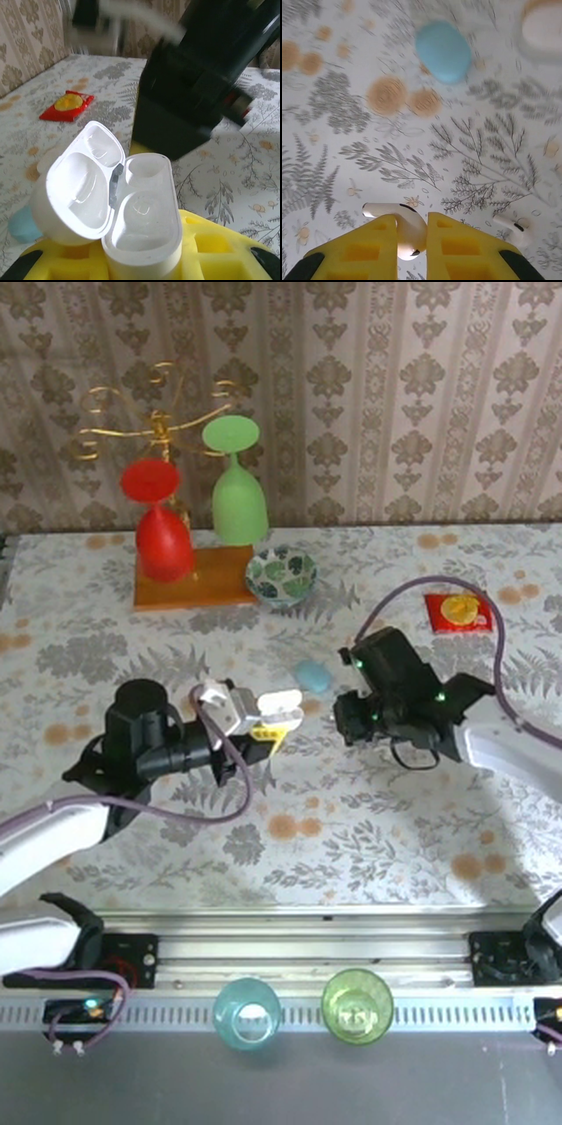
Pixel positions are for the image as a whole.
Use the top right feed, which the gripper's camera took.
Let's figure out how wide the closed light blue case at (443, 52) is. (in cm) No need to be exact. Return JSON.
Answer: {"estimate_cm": 4}
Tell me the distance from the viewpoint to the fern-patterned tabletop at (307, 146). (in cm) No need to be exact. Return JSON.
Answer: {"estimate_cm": 25}
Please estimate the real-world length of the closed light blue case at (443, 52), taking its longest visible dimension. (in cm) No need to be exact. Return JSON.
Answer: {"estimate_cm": 6}
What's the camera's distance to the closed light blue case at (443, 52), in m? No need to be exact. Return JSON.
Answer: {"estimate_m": 0.20}
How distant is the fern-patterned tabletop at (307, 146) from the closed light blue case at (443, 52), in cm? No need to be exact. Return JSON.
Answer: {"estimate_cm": 17}
